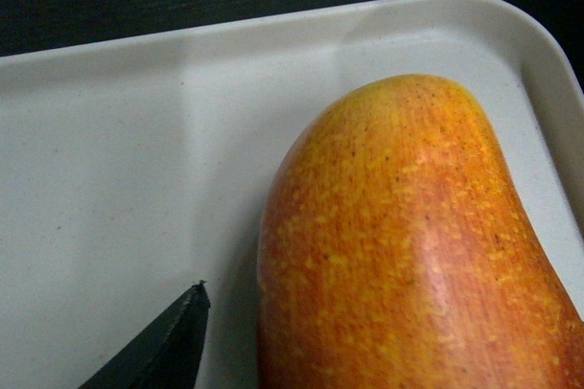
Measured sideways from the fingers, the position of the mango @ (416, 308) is 0.6 cm right.
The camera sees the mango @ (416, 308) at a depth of 5.6 cm.
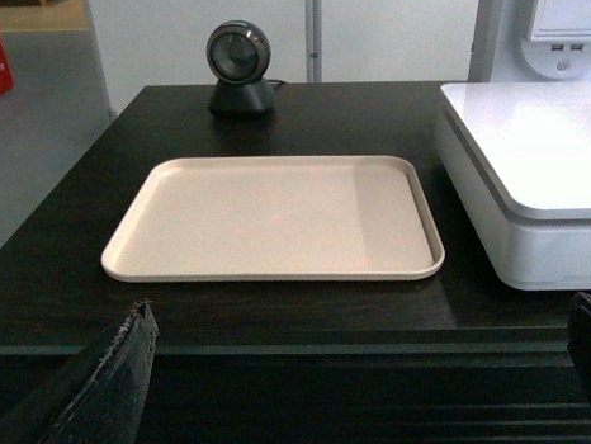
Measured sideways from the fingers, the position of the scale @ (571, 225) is 18.0 cm right.
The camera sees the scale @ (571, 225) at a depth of 37.1 cm.
